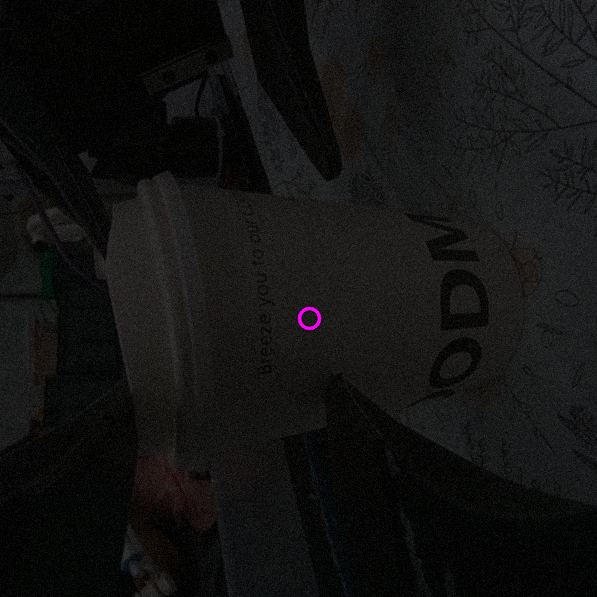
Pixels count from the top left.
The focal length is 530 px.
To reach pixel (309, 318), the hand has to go right.
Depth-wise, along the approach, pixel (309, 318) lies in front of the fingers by 0.9 cm.
